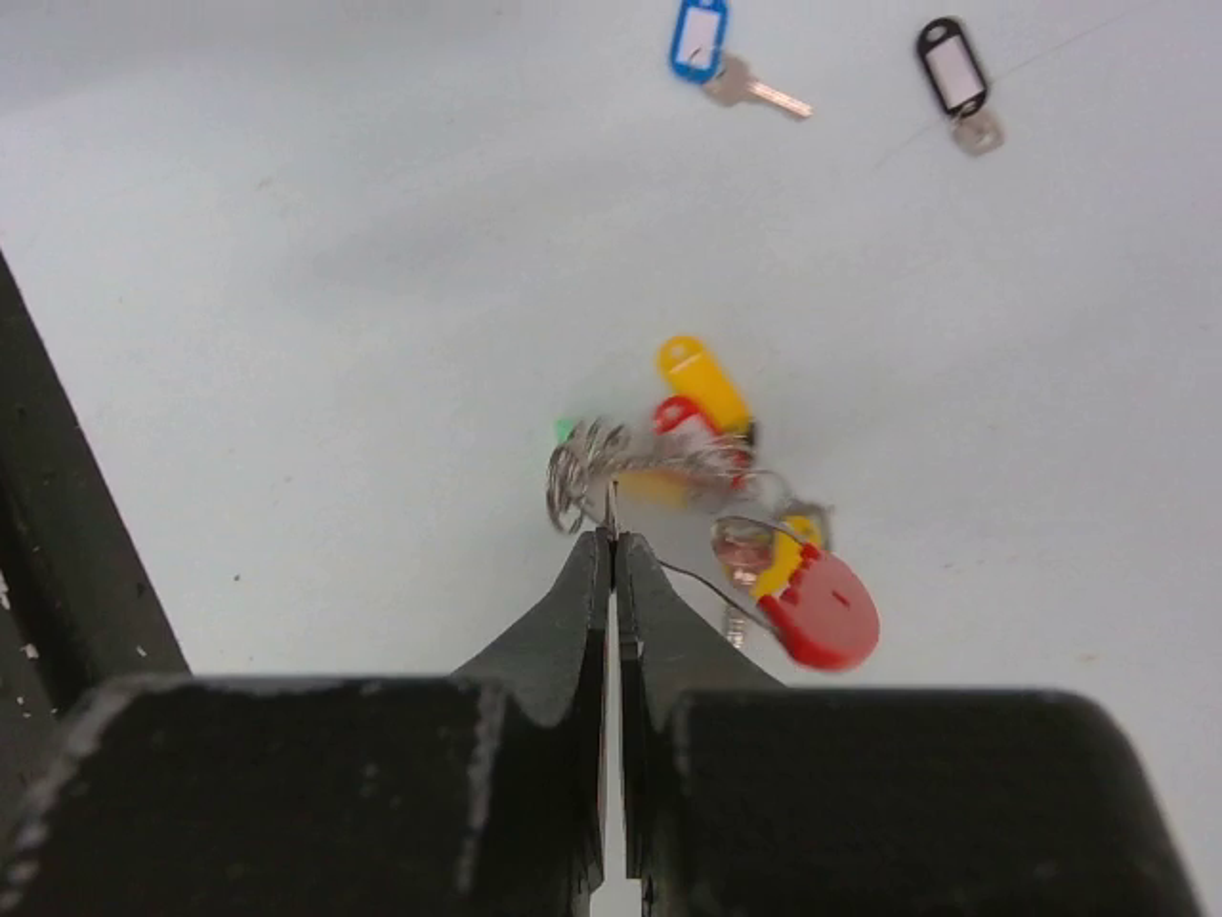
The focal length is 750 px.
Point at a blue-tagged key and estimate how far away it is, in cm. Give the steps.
Location: (690, 58)
Opposite edges: (675, 36), (720, 43)
Apparent span = √((720 − 675)² + (43 − 36)²) = 46 px
Real span ≈ 2.1 cm
Depth = focal length × real span ÷ apparent span = 750 × 2.1 ÷ 46 = 34.2 cm
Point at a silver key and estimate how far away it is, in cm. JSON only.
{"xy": [732, 86], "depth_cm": 33.4}
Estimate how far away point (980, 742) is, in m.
0.033
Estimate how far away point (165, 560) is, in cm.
26.9
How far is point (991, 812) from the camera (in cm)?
3.1
